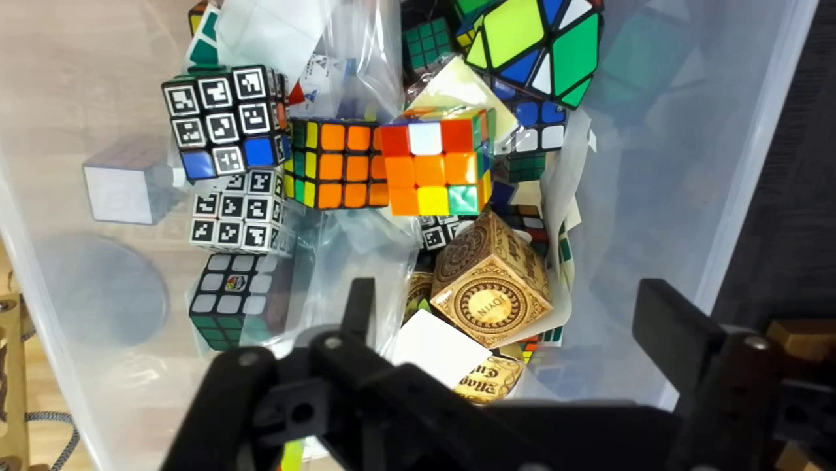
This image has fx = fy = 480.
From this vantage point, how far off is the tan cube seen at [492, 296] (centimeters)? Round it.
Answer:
31 centimeters.
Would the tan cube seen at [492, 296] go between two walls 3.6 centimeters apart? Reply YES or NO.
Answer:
NO.
